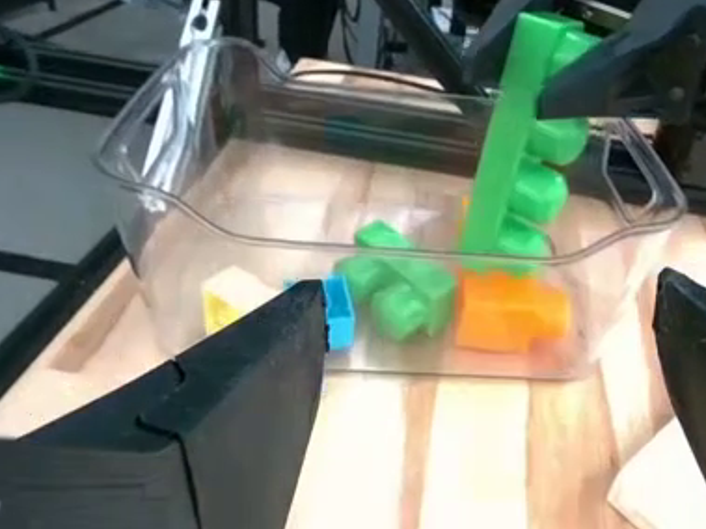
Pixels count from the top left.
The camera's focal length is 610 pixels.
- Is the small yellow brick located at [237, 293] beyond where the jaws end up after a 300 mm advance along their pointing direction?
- no
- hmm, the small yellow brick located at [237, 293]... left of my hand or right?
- left
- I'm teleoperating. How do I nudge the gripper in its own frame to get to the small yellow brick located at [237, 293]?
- left: 103 mm, then down: 75 mm, then forward: 142 mm
